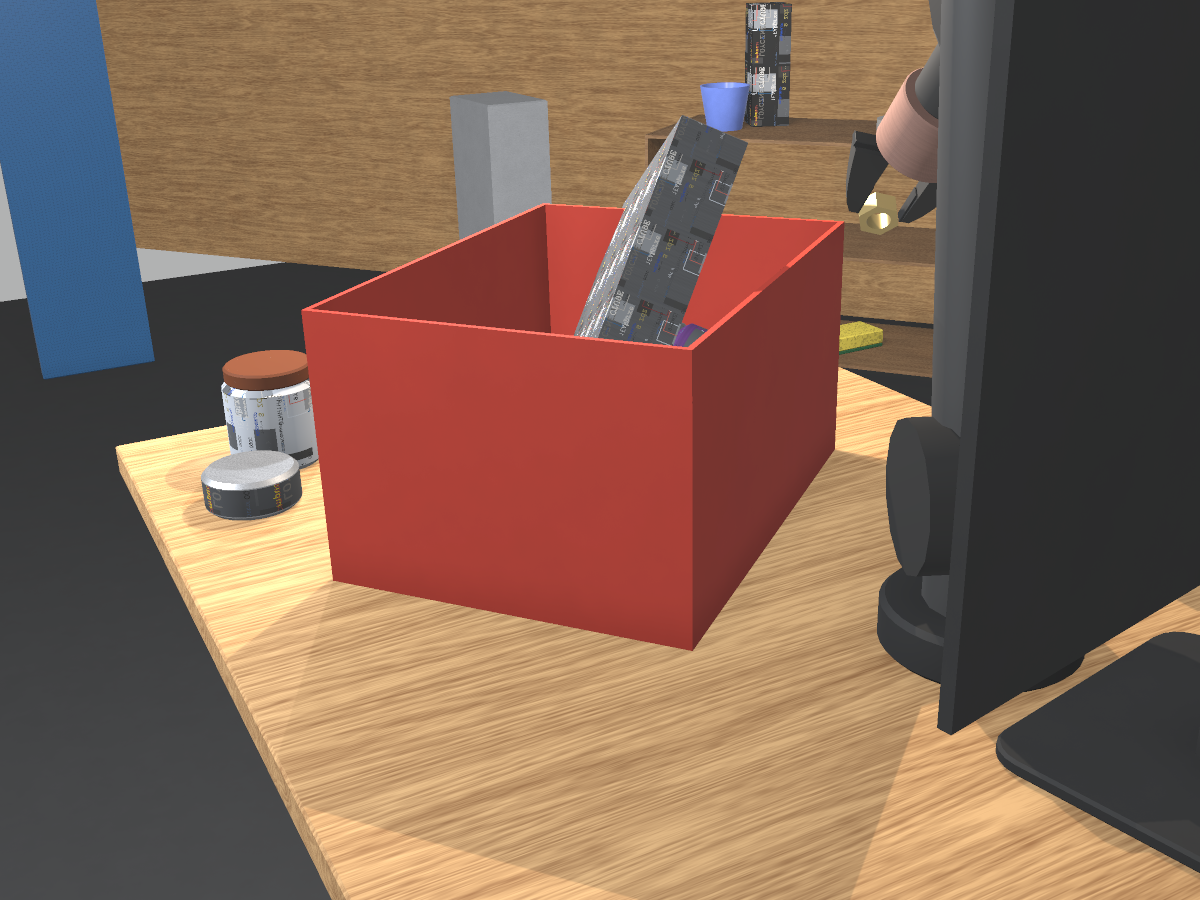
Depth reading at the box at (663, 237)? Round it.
That's 40 in.
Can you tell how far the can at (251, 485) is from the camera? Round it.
The camera is 44 in from the can at (251, 485).
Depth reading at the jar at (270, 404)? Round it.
Close to 47 in.
